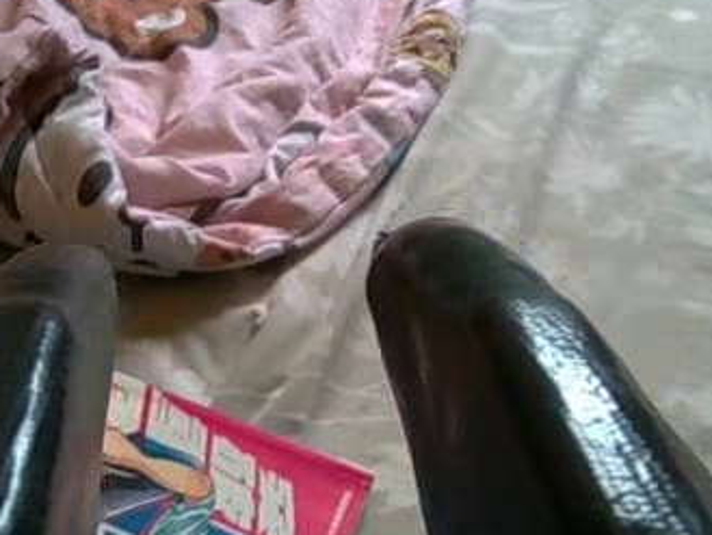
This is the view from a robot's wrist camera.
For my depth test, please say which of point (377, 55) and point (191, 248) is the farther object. Point (377, 55).
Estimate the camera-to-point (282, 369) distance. 0.435 metres.
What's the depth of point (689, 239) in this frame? 0.552 metres.
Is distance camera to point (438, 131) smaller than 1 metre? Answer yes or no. Yes.
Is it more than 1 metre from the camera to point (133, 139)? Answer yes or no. No.
